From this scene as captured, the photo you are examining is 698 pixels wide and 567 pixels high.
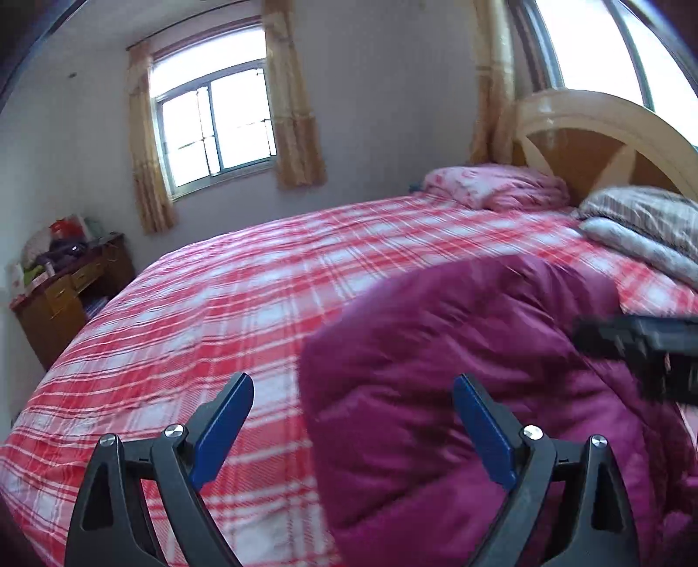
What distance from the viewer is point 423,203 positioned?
3.505 feet

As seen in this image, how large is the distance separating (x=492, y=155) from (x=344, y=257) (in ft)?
4.101

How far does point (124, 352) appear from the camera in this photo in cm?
38.6

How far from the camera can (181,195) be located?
5.774 ft

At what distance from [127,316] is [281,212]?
5.403ft

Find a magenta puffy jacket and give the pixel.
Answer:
[436,349]

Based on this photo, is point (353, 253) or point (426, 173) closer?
point (353, 253)

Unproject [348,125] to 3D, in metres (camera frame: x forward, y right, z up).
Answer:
(1.780, -0.016, 1.355)

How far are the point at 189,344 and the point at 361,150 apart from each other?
198.3 centimetres

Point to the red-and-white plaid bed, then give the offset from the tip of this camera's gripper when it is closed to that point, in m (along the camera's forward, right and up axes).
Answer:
(210, 284), offset (0.483, -0.354, 0.075)

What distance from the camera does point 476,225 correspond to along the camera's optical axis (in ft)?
2.271

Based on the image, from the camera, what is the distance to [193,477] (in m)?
0.056

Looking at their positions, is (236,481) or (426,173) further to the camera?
(426,173)

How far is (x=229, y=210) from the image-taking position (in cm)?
191.2

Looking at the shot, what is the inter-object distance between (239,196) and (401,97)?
155.0cm

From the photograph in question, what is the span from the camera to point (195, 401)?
271 millimetres

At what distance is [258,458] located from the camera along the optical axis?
0.205 metres

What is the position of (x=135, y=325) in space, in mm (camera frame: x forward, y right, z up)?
(483, -507, -59)

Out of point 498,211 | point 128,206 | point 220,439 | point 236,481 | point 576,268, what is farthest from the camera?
point 128,206
